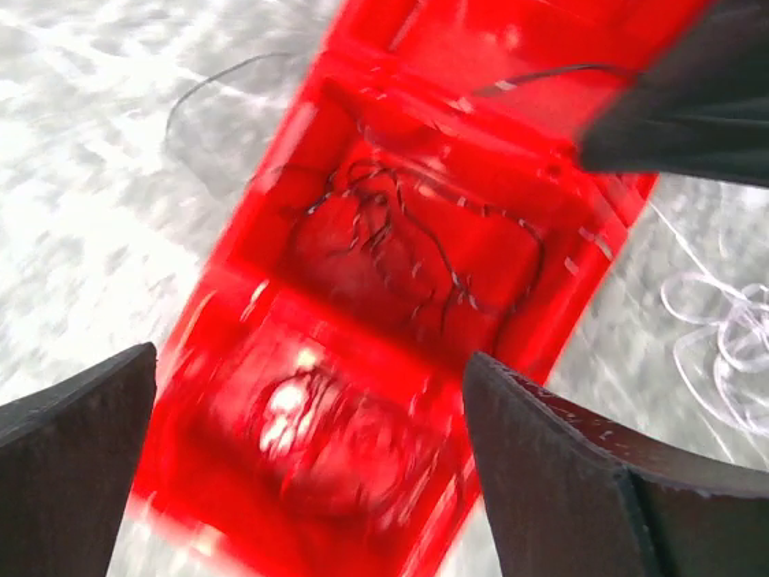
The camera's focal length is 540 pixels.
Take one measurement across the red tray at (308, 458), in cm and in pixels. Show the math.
Real size ≈ 17.5 cm
Opposite edges: (265, 158), (575, 321)
Size in pixels = √((575 - 265)² + (321 - 158)²) = 350 px
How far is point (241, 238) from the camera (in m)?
0.257
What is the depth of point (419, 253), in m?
0.320
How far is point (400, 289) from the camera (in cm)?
32.1
